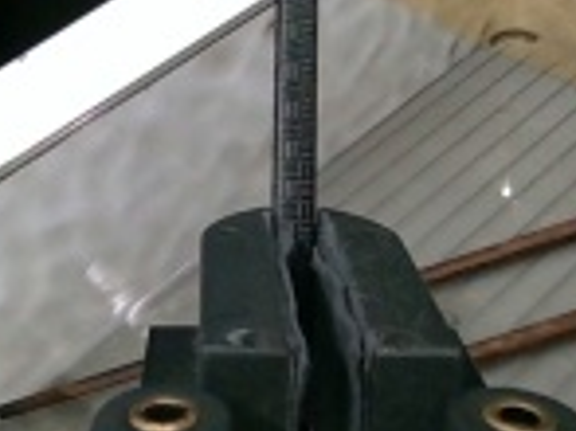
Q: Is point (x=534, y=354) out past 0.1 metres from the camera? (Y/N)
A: Y.
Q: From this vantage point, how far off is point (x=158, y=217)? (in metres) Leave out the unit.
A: 0.258
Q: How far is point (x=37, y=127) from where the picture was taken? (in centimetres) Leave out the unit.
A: 34.1
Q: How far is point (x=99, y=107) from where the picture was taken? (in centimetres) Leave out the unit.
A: 22.3
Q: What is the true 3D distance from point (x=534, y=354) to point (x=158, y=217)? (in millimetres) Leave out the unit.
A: 114
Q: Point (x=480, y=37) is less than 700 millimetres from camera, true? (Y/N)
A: Y.
